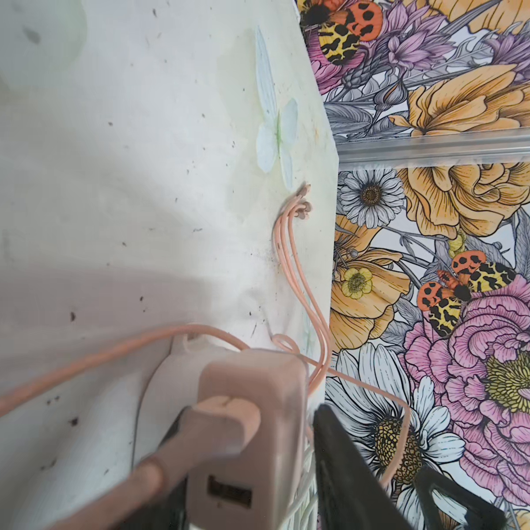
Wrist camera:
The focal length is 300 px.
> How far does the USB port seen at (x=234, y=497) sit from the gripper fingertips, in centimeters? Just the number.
1.8
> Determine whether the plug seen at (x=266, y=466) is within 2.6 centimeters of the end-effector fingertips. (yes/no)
yes
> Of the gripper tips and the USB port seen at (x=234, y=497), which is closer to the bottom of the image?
the USB port seen at (x=234, y=497)
